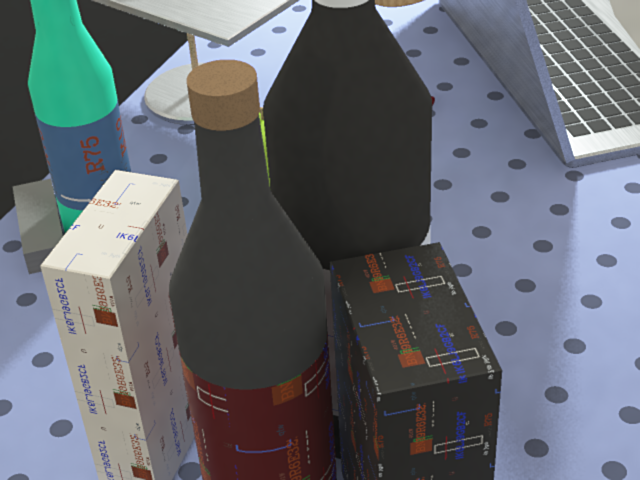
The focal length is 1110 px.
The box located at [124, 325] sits fifty-nine centimetres from the camera.
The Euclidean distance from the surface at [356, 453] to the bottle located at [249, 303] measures fourteen centimetres.
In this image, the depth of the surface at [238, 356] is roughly fifty-two centimetres.
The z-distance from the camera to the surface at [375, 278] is fifty-six centimetres.
